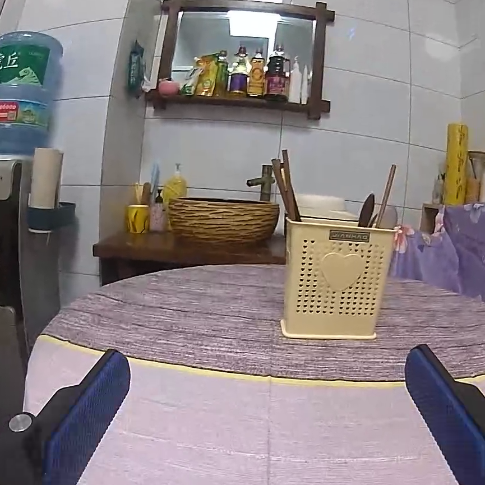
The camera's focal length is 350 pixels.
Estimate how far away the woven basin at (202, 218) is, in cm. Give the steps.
Actual size: about 12.8 cm
Edge pixels: (222, 242), (224, 199)
Size in pixels = sqrt((224 - 222)^2 + (242 - 199)^2) = 43 px
Distance from the camera = focal length * actual size / size in pixels = 350 * 12.8 / 43 = 104.2 cm
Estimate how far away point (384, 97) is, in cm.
138.1
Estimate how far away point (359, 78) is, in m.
1.359
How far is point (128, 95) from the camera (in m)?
1.098
